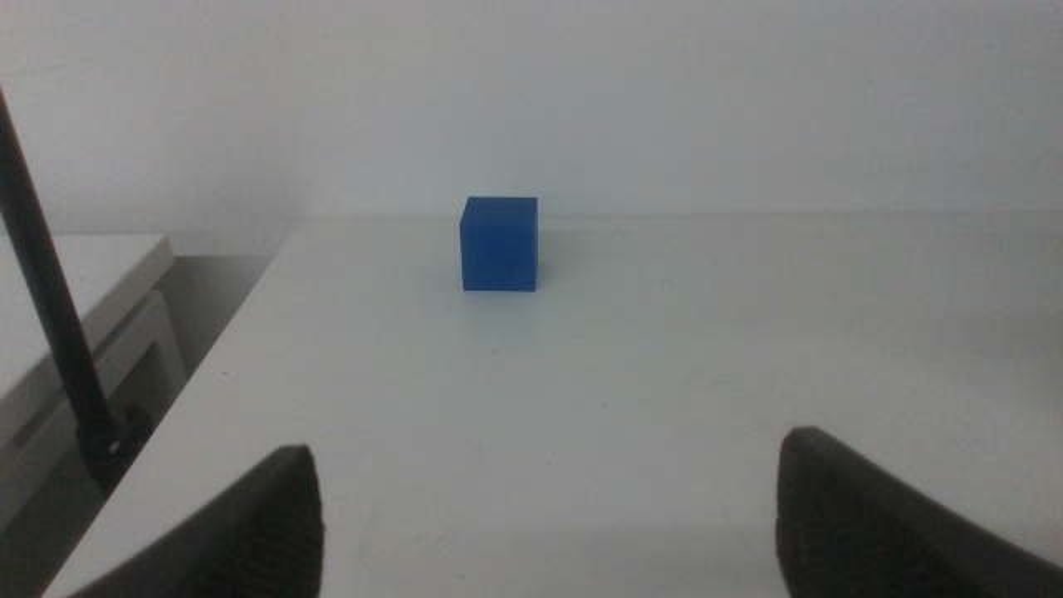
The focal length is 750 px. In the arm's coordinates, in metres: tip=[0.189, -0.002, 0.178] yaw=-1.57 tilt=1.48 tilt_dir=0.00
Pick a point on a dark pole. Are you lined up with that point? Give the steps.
Dark pole: pixel (48, 299)
Spot straight below the gripper: below the image
Error right in the image ≈ -0.269 m
Error up in the image ≈ 0.280 m
Image right, in the arm's axes = (cos(yaw), sin(yaw)) = (cos(-1.57), sin(-1.57)) = (0.001, -1.000)
Image up, in the arm's axes = (-sin(yaw), cos(yaw)) = (1.000, 0.001)
Move = error right × image right + error up × image up = -0.269 × (0.001, -1.000) + 0.280 × (1.000, 0.001) = (0.280, 0.269) m
Goal = tip + move = (0.189, -0.002) + (0.280, 0.269) = (0.469, 0.267) m
Distance to move = √(0.280² + 0.269²) = 0.388 m
Lined up (within 0.02 m)? 0.388 ≥ 0.02, so no
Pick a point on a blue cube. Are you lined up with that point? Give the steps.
Blue cube: pixel (500, 245)
Spot straight below the gripper: below the image
Error right in the image ≈ -0.025 m
Error up in the image ≈ 0.382 m
Image right, in the arm's axes = (cos(yaw), sin(yaw)) = (cos(-1.57), sin(-1.57)) = (0.001, -1.000)
Image up, in the arm's axes = (-sin(yaw), cos(yaw)) = (1.000, 0.001)
Move = error right × image right + error up × image up = -0.025 × (0.001, -1.000) + 0.382 × (1.000, 0.001) = (0.382, 0.025) m
Goal = tip + move = (0.189, -0.002) + (0.382, 0.025) = (0.571, 0.023) m
Distance to move = √(0.382² + 0.025²) = 0.383 m
Lined up (within 0.02 m)? 0.383 ≥ 0.02, so no
